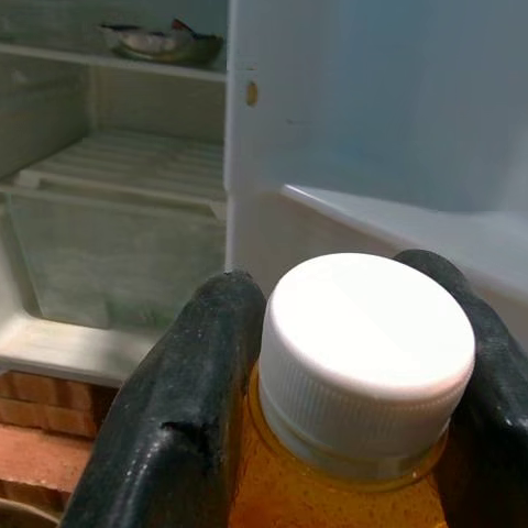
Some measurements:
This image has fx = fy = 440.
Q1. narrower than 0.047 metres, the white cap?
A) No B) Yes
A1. B) Yes

